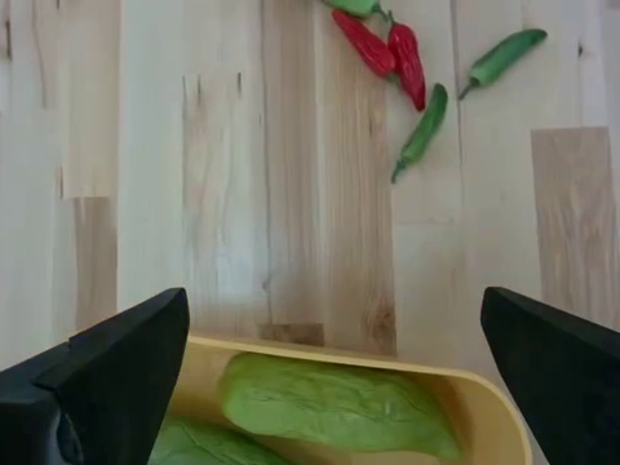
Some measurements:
[request] Of pixel (535, 424) and the yellow basket seen at (448, 389), which is a longer way from the camera?
[reply] yellow basket seen at (448, 389)
[request] Of pixel (599, 398) and pixel (535, 125), which is a longer way from the camera?
[reply] pixel (535, 125)
[request] Let me know the depth of pixel (531, 229). In cm, please. No need to be exact. Just the number.
[reply] 26
[request] How much distance separates the camera from pixel (45, 147) (cm)? No need to be exact. Just the number.
[reply] 28
[request] How far is it from pixel (402, 43) over to pixel (535, 424) (cm)? No need to be exact. Just the number.
[reply] 23
[request] Say the depth of pixel (53, 233). In cm, please. No need to be exact. Just the number.
[reply] 27
